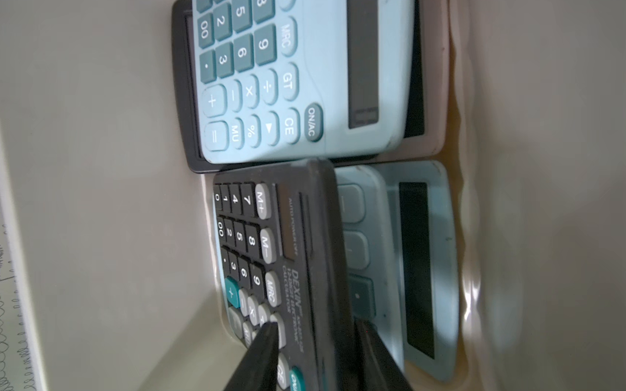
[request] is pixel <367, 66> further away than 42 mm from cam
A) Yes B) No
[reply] A
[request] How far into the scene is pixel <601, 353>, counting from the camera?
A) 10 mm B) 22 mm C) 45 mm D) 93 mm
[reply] D
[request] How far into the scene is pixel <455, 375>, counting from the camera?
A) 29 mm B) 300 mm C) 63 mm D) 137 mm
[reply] D
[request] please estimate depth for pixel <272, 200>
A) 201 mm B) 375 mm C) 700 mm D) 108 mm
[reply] D
